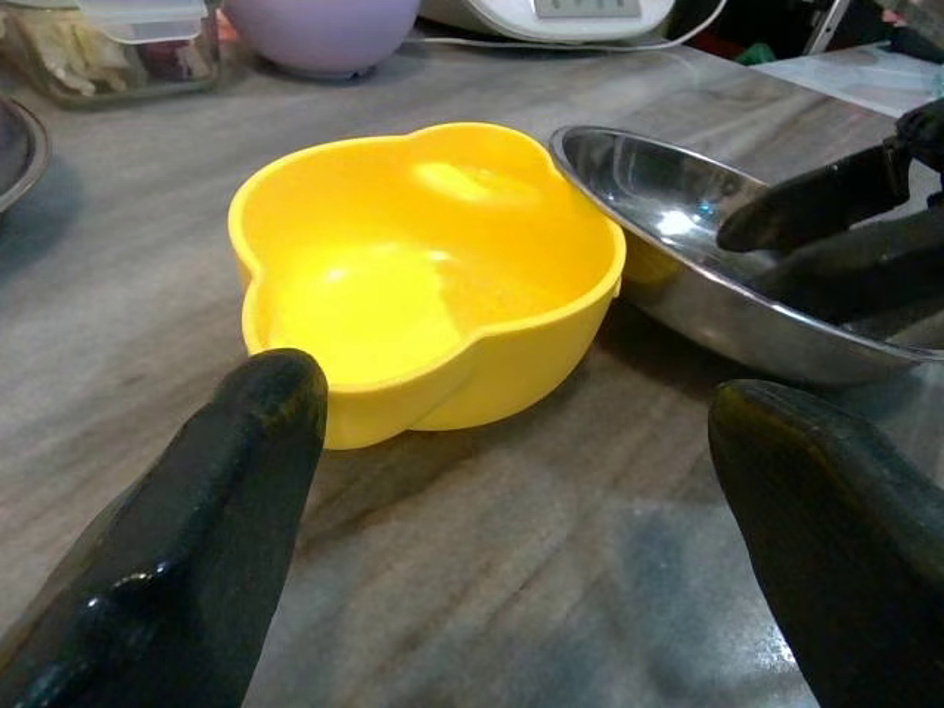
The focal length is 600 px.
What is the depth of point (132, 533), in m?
0.057
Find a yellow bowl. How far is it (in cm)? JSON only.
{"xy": [431, 261], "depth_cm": 22.5}
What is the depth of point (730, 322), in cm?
17.8
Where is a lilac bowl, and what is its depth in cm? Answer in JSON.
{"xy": [316, 37], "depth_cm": 35.9}
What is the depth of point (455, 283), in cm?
22.1
